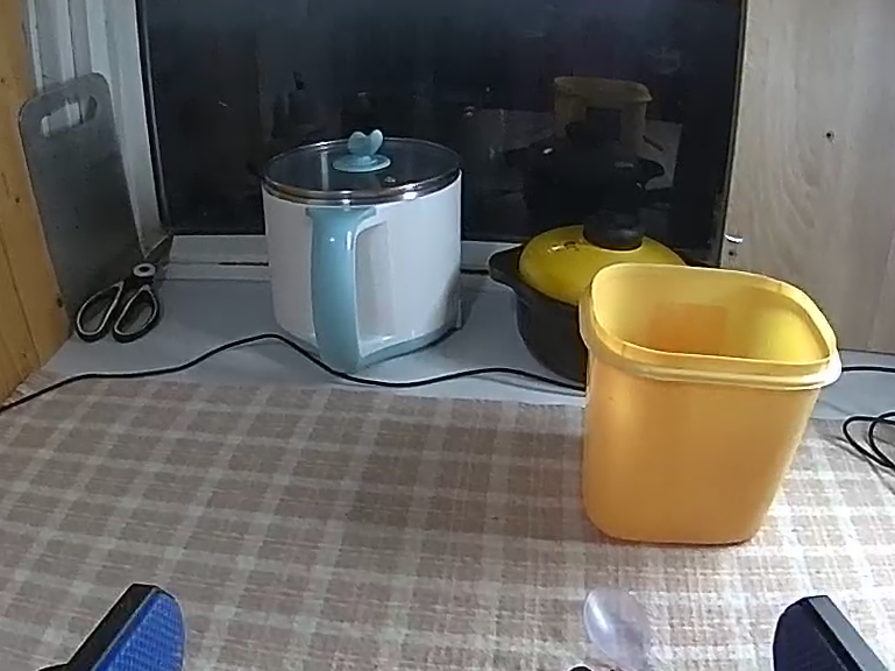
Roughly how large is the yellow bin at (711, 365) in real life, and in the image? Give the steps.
Actual size ≈ 17.3 cm
Opposite edges: (710, 269), (710, 543)
Size in pixels = 543 − 269 = 274 px
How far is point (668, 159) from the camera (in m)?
0.703
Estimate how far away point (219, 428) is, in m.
0.523
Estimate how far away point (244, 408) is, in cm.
54.5
